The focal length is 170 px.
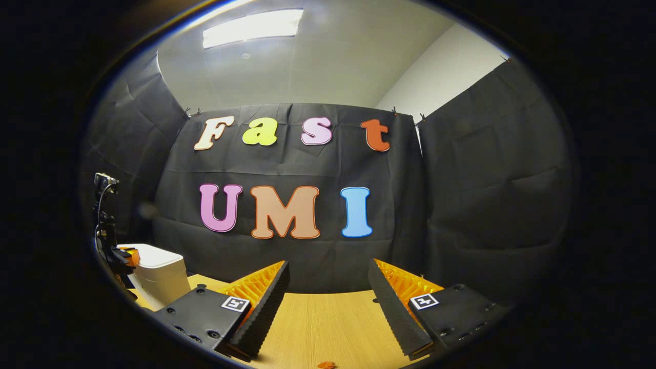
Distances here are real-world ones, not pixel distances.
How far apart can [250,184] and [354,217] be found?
1.939 ft

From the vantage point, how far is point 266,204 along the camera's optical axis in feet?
2.753

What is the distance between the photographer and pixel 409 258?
813 millimetres

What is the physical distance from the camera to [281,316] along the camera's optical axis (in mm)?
485

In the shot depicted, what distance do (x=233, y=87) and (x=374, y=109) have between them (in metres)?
2.241

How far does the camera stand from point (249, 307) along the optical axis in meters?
0.069

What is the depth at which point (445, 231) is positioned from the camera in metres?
0.743

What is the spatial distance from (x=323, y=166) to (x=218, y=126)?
92.0cm

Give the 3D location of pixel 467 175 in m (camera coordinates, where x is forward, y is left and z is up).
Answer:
(0.636, -0.751, 0.151)

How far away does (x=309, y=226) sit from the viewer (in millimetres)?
824

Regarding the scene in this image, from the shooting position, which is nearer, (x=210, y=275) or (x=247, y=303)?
(x=247, y=303)

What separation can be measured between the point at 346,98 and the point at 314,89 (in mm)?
526

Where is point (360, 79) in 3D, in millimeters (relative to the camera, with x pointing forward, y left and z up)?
(1792, -525, 1957)

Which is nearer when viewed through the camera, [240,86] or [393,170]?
[393,170]

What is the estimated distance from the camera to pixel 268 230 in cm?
80.8

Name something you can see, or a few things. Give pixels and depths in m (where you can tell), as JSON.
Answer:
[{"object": "small orange scrap", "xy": [325, 365]}, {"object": "wooden table", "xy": [328, 318], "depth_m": 0.504}]

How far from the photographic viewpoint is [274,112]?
1042 millimetres
